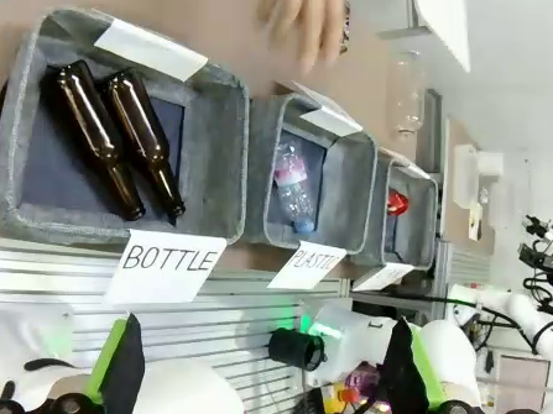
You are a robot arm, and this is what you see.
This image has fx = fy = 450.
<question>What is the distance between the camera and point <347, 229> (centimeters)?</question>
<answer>83.4 centimetres</answer>
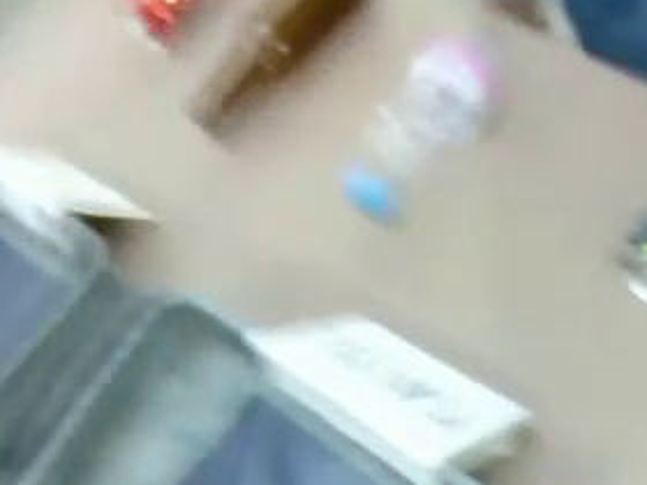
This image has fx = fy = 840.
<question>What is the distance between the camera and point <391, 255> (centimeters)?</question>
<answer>59.4 centimetres</answer>
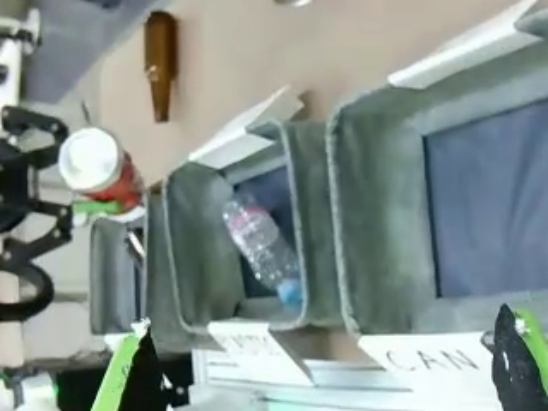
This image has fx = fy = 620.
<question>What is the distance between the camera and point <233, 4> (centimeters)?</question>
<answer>90.0 centimetres</answer>
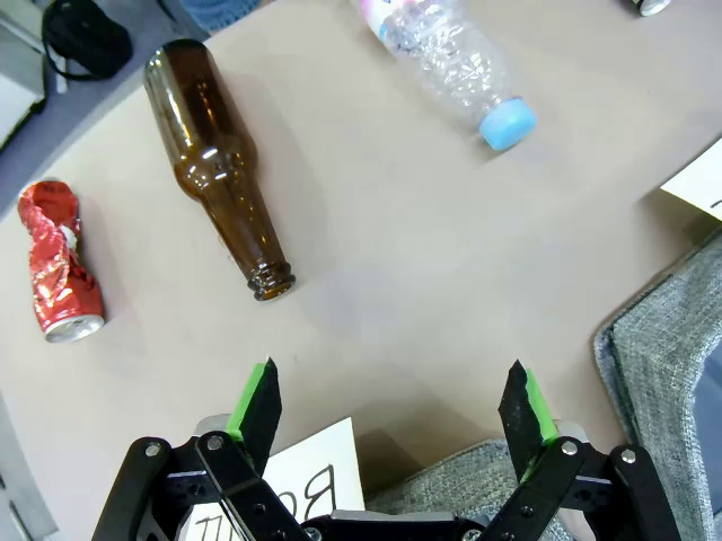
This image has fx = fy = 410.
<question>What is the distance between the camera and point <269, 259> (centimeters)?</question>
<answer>21.9 centimetres</answer>
